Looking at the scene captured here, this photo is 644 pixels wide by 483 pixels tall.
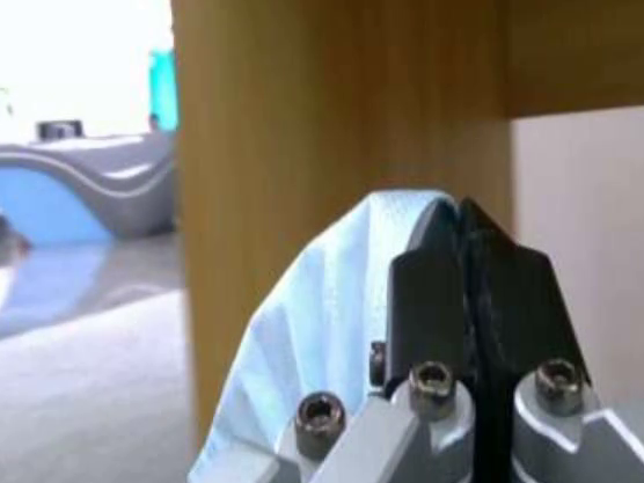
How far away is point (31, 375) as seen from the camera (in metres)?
2.31

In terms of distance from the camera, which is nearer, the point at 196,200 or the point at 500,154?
the point at 196,200

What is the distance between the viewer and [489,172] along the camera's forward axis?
49.8 cm

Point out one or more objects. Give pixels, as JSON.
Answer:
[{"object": "face mask", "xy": [315, 335]}]

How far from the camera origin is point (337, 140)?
34.5 cm

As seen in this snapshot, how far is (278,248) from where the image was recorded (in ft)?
1.01

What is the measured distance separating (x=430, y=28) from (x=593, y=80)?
6.98 inches

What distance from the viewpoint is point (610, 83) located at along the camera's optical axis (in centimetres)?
47.4

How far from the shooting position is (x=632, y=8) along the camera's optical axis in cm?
45.0

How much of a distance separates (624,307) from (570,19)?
42.0 cm

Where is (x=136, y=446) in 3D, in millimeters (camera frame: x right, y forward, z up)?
(-505, 1658, -427)

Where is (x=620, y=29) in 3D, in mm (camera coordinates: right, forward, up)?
(261, 460, 140)

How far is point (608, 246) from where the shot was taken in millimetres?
773

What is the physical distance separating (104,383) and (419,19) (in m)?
1.99

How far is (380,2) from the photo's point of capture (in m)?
0.37

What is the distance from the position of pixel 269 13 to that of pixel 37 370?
2395 millimetres

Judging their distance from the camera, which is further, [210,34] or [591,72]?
[591,72]
